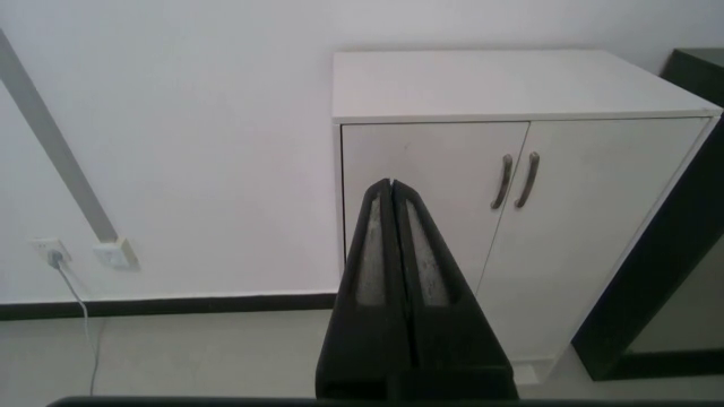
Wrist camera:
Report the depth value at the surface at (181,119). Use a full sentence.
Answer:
Looking through the camera, the surface at (181,119) is about 27.0 inches away.
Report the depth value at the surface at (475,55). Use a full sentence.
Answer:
Looking through the camera, the surface at (475,55) is about 23.8 inches away.
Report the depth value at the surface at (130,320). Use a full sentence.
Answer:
Looking through the camera, the surface at (130,320) is about 40.3 inches away.
